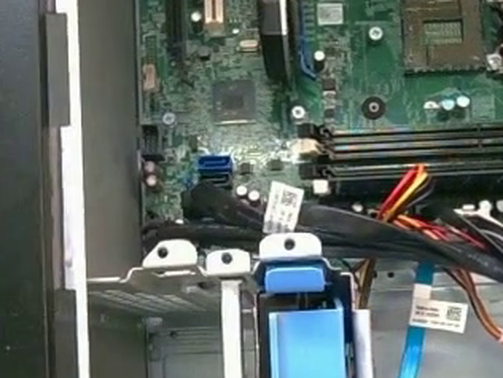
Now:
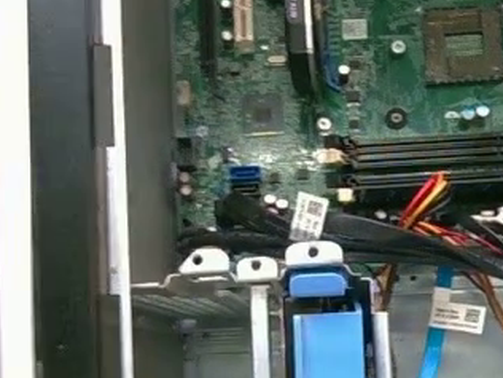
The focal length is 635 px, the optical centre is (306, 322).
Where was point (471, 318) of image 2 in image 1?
[453, 316]
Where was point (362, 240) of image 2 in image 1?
[339, 233]
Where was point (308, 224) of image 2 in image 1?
[281, 216]
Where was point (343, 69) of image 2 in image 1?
[318, 55]
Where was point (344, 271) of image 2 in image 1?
[323, 266]
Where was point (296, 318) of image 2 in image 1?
[272, 315]
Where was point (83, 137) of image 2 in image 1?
[35, 115]
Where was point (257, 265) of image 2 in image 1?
[227, 259]
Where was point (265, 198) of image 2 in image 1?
[236, 189]
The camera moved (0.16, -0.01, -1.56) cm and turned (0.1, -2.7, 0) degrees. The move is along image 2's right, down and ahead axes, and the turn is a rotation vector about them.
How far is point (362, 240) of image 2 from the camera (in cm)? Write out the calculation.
Match in image 1: (339, 233)
Lens distortion: small
Corrected for the turn = (339, 233) rotated by (-0.1, 2.7, 0) degrees = (369, 234)
Shift in x = 369 - 362 = 7 px, too small to triangulate
Estimated depth ≈ 26.5 cm
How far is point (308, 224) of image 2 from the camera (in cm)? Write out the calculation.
Match in image 1: (281, 216)
Lens distortion: small
Corrected for the turn = (281, 216) rotated by (-0.1, 2.7, 0) degrees = (311, 217)
Shift in y = 217 - 224 = -7 px, too small to triangulate
Estimated depth ≈ 26.4 cm
